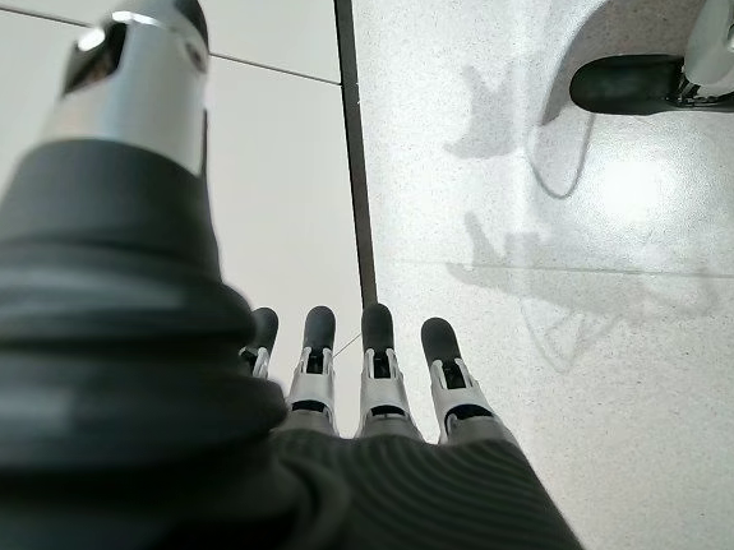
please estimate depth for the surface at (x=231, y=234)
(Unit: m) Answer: 0.414 m, roughly.
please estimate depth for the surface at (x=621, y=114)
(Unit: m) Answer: 0.532 m, roughly.
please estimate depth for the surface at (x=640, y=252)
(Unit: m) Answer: 0.577 m, roughly.
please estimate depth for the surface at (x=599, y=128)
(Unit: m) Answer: 0.548 m, roughly.
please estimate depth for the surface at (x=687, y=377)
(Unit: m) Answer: 0.606 m, roughly.
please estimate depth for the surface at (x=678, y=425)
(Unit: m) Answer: 0.631 m, roughly.
